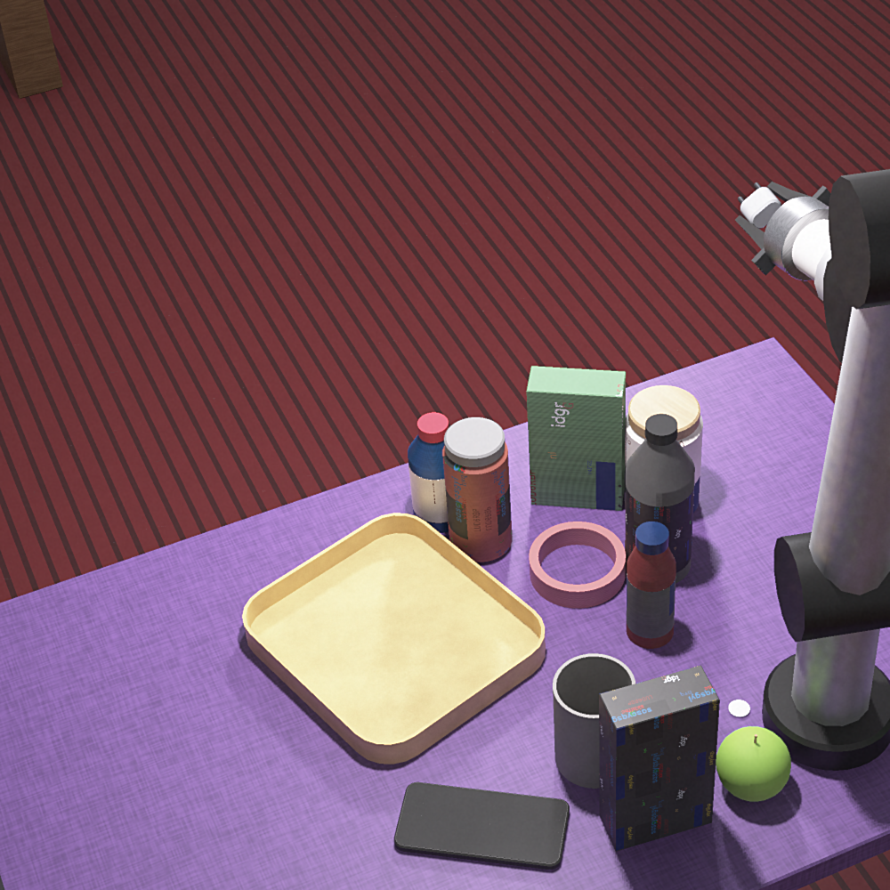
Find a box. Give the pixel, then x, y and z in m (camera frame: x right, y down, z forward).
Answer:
(577, 437), at (0.130, -0.007, 1.858)

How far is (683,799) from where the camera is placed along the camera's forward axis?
5.249 feet

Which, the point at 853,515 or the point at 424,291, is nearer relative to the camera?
the point at 853,515

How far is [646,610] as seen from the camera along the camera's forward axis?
1.748 m

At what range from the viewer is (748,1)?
13.679 feet

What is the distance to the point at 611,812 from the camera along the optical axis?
1.596 metres

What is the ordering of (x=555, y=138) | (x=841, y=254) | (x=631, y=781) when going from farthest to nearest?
1. (x=555, y=138)
2. (x=631, y=781)
3. (x=841, y=254)

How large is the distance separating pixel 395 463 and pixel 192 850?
154.9cm

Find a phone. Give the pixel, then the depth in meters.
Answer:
[482,825], 1.639 meters

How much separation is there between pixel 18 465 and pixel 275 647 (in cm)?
151.6

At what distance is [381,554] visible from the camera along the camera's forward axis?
74.43 inches

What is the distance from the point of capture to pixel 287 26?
420.7 cm

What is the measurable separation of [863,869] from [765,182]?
1572 mm

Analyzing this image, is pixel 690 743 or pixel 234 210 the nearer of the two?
pixel 690 743

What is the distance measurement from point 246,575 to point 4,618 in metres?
0.240

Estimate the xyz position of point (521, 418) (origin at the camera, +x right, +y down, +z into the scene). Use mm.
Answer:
(129, -45, 3219)

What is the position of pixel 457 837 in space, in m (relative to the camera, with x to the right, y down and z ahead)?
(0.011, 0.338, 1.632)

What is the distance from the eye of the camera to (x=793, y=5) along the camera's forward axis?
414.5cm

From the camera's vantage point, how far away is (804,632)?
5.089 feet
